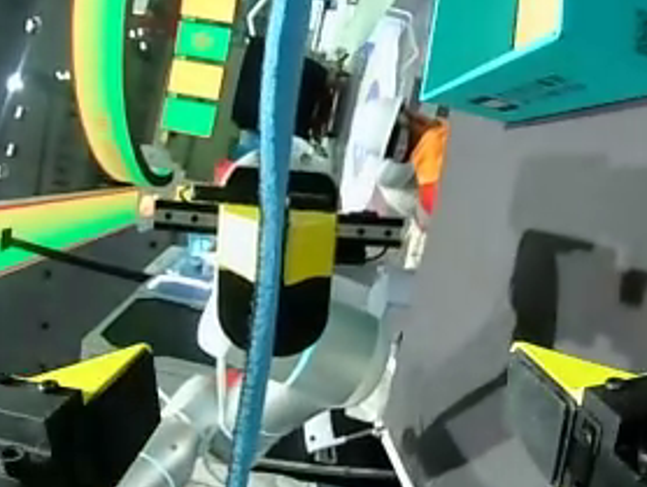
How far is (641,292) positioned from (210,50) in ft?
25.859

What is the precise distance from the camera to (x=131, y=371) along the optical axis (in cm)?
10.2

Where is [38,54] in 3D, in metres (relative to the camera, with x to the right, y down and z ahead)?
(-4.326, -2.695, 6.134)

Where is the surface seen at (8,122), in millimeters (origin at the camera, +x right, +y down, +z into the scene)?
(-4627, -1618, 5996)

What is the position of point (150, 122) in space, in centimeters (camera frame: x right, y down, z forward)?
(-286.0, -193.2, 758.0)

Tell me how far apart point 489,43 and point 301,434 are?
203.3 centimetres

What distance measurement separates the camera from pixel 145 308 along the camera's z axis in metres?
6.133

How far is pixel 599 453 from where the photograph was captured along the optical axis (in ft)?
0.229

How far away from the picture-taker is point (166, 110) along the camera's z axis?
7.487 m

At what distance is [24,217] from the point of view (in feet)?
21.231

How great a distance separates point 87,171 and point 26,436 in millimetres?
8872

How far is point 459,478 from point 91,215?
807.7 cm

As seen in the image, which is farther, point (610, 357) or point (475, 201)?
point (475, 201)

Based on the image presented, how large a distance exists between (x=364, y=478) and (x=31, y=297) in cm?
653.9

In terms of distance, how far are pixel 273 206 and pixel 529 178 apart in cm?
53.2

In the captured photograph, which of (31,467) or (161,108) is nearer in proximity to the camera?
(31,467)

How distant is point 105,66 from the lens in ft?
22.548

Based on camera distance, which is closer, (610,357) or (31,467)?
(31,467)

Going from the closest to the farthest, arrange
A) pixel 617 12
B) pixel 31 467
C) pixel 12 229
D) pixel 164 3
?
pixel 31 467 < pixel 617 12 < pixel 12 229 < pixel 164 3

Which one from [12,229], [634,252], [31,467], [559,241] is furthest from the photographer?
[12,229]

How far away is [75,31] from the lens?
21.300ft

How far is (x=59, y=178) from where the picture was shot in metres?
7.390

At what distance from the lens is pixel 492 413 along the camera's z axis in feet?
1.930
